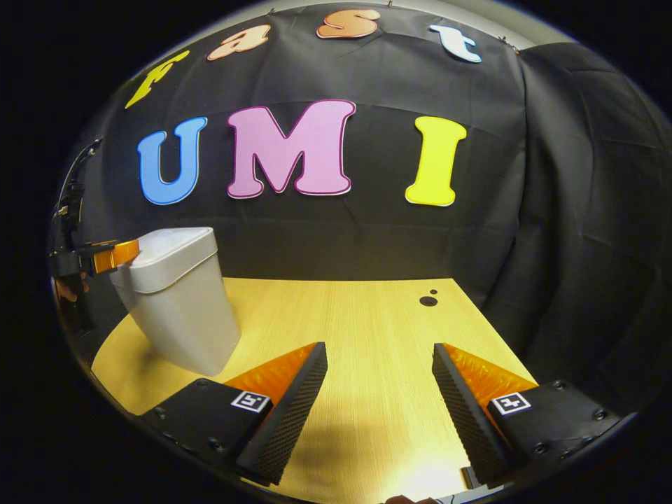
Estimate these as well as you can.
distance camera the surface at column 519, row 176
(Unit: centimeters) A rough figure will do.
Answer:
51 centimeters
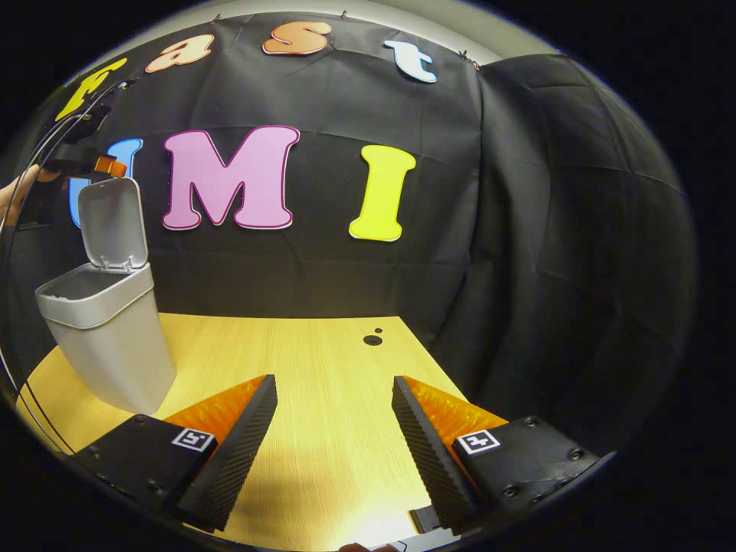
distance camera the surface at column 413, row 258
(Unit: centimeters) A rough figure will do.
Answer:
74 centimeters
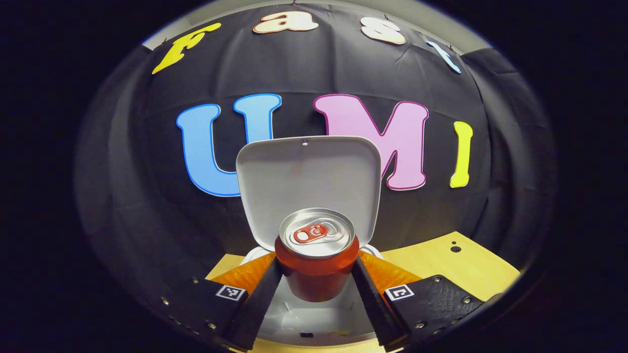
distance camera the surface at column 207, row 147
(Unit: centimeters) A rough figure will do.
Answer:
37 centimeters
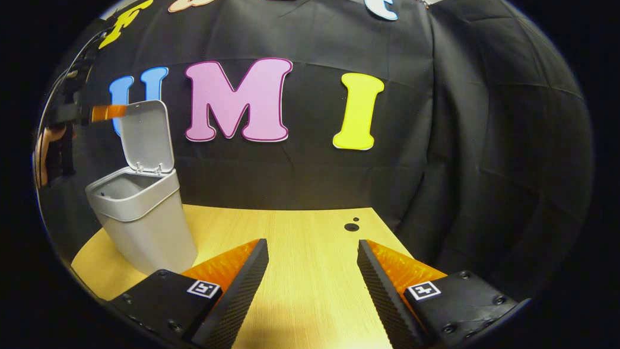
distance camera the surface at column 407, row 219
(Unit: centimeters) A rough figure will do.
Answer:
83 centimeters
